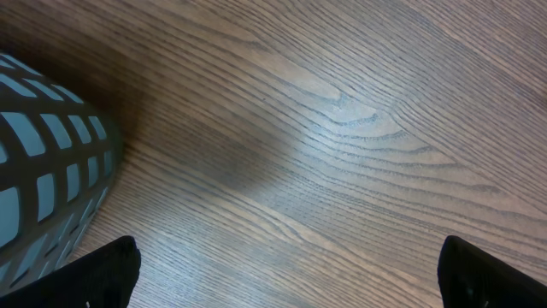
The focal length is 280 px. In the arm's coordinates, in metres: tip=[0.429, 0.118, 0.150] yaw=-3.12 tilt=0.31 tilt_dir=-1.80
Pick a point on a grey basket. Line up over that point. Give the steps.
Grey basket: at (60, 139)
Where the gripper would land: (259, 165)
Offset right in the picture ≈ -0.101 m
Offset up in the picture ≈ 0.033 m
Picture right, in the arm's axes = (cos(yaw), sin(yaw)) = (cos(-3.12), sin(-3.12)) = (-1.000, -0.022)
Picture up, in the arm's axes = (-sin(yaw), cos(yaw)) = (0.022, -1.000)
Move = offset right × picture right + offset up × picture up = -0.101 × (-1.000, -0.022) + 0.033 × (0.022, -1.000) = (0.102, -0.031) m
Target = tip + move = (0.429, 0.118) + (0.102, -0.031) = (0.531, 0.087) m
Distance to move = √(0.102² + (-0.031)²) = 0.107 m
Lined up to begin with (within 0.02 m)? 0.107 ≥ 0.02, so no
